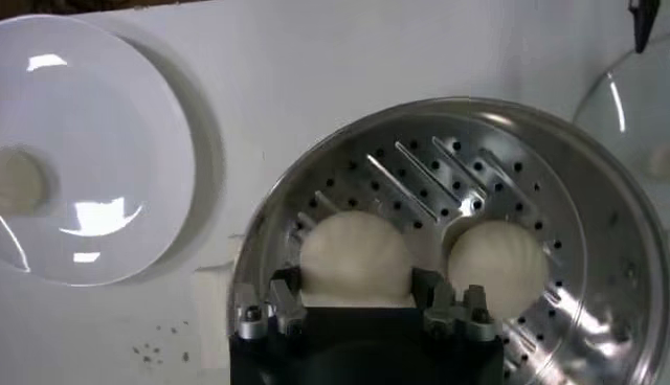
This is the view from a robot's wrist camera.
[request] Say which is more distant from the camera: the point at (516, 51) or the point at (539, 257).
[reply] The point at (516, 51) is the more distant one.
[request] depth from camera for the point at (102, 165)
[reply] I'd say 16.9 in.
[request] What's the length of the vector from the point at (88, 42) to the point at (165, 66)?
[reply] It's about 3.2 in.
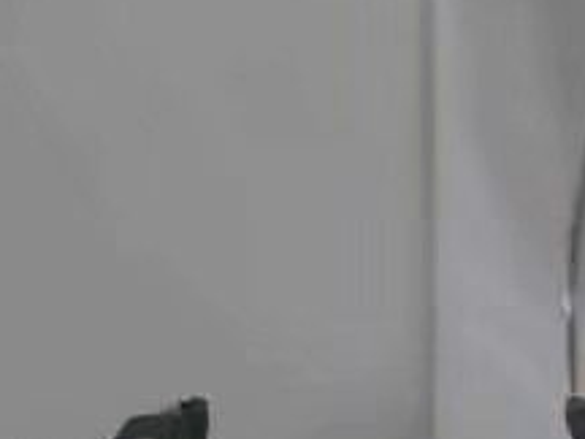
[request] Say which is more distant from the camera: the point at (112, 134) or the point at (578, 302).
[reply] The point at (112, 134) is the more distant one.
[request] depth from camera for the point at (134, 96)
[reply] I'd say 23.5 in.
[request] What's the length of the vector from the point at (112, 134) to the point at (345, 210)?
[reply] It's about 6.7 in.
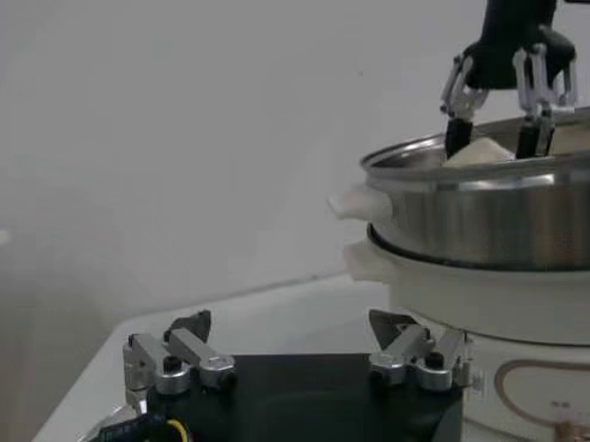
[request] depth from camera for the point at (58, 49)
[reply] I'd say 23.4 in.
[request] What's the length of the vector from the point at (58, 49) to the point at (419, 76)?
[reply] It's about 22.5 in.
